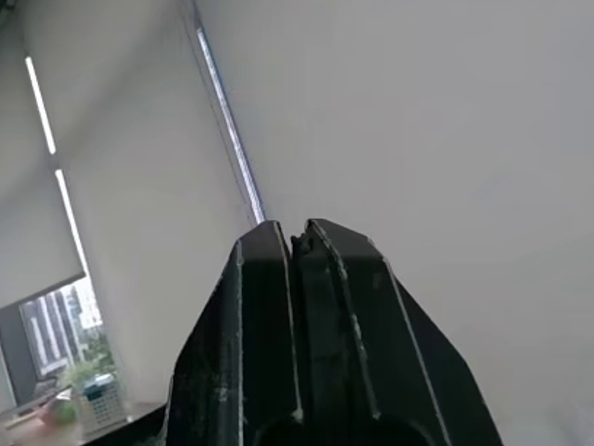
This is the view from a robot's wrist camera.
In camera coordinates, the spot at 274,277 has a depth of 7.7 centimetres.
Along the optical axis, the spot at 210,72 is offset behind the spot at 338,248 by 120.8 centimetres.
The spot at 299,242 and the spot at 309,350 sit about 2.2 centimetres from each other.
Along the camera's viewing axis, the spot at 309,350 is 7.2 centimetres out.
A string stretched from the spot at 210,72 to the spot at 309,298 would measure 127.9 centimetres.
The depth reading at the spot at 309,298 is 7.6 centimetres.
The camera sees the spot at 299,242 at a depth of 9.0 centimetres.
